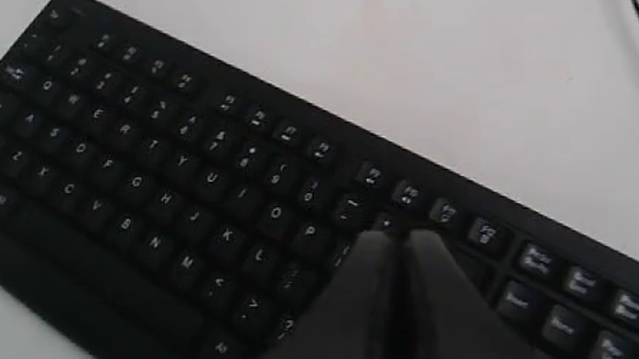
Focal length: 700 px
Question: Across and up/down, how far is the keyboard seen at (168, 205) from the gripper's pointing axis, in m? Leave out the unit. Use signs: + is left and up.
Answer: [+0.101, -0.078]

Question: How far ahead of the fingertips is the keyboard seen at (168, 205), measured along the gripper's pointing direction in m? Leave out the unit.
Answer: 0.197

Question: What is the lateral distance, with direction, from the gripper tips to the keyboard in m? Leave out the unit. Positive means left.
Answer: +0.101

